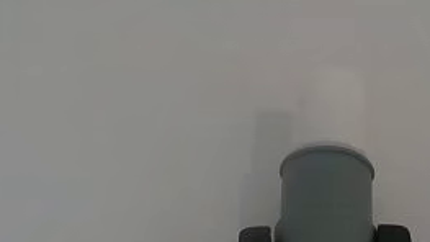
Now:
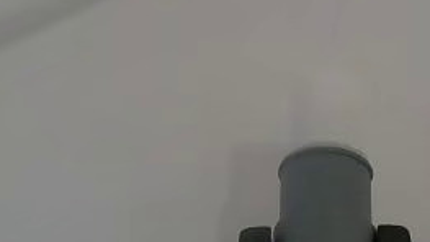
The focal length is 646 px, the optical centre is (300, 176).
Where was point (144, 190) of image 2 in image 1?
[129, 120]
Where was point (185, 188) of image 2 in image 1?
[174, 121]
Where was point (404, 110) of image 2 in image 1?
[411, 54]
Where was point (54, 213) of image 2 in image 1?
[30, 139]
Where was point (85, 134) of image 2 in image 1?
[66, 59]
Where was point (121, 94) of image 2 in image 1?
[107, 19]
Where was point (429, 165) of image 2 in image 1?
out of view
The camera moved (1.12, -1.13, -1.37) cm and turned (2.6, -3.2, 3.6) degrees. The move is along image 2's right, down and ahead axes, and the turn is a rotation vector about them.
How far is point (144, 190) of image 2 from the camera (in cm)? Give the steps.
In image 1: (129, 120)
Lens distortion: small
Corrected for the turn = (129, 120) rotated by (-2.6, 3.2, -3.6) degrees = (165, 160)
Parallax in y = 160 − 190 = -30 px
Pixels from centre = 160 − 176 = -16 px
Depth = (focal length × move down − pixels from centre × move ahead) ÷ parallax = (646 × (-1.13) − (-16) × (-1.37)) ÷ (-30) = (-729.98 − 21.92) ÷ (-30) = -751.9 ÷ (-30) = 25.1 cm
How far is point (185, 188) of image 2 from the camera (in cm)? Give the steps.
In image 1: (174, 121)
Lens distortion: small
Corrected for the turn = (174, 121) rotated by (-2.6, 3.2, -3.6) degrees = (209, 158)
Parallax in y = 158 − 188 = -30 px
Pixels from centre = 158 − 176 = -18 px
Depth = (focal length × move down − pixels from centre × move ahead) ÷ parallax = (646 × (-1.13) − (-18) × (-1.37)) ÷ (-30) = (-729.98 − 24.66) ÷ (-30) = -754.64 ÷ (-30) = 25.2 cm
